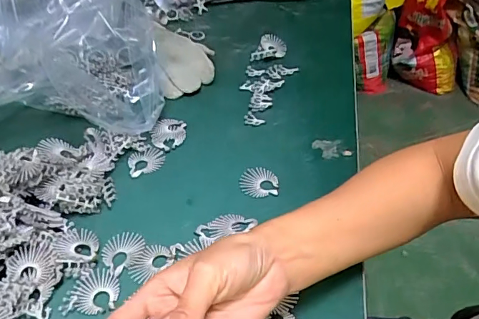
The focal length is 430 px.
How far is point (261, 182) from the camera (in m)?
0.465
